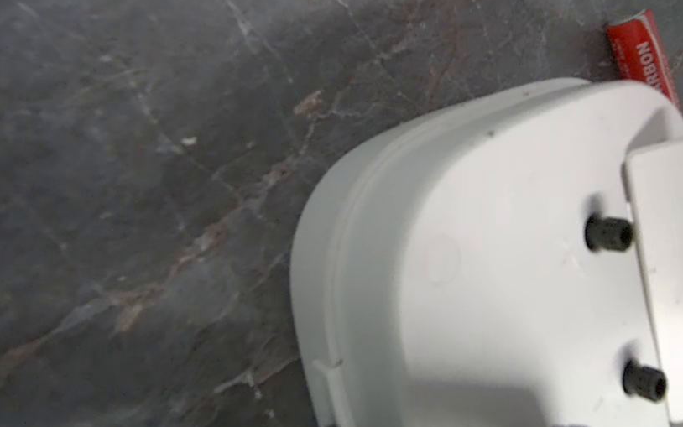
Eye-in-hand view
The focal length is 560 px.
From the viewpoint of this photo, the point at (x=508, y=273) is 93 millimetres away.
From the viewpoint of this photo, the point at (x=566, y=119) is 98 millimetres away.
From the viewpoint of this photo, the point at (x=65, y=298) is 99 millimetres away.
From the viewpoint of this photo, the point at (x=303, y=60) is 114 millimetres away.
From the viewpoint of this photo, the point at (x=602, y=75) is 156 millimetres away.
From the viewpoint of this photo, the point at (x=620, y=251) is 102 millimetres away.
